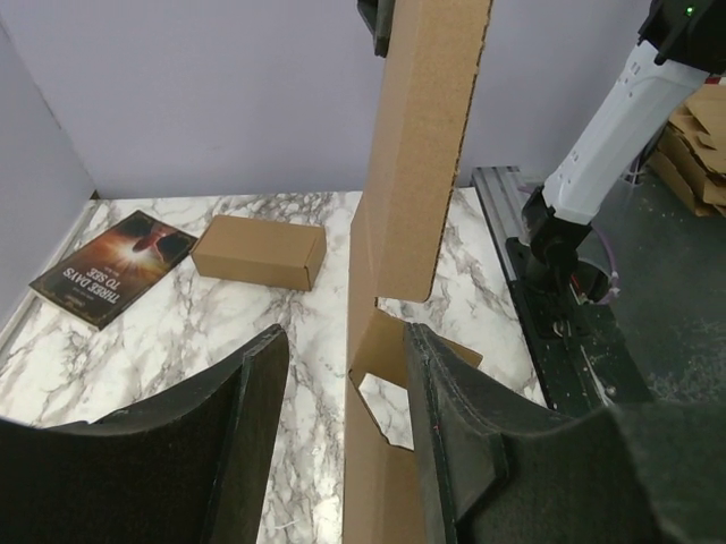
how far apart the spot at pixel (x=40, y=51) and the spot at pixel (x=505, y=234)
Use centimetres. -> 79.6 cm
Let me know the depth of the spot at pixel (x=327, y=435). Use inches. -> 20.1 in
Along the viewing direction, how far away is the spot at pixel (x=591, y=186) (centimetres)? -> 50.9 cm
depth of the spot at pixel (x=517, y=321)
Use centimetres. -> 62.1 cm
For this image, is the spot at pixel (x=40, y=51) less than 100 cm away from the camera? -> Yep
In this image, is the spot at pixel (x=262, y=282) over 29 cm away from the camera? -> Yep
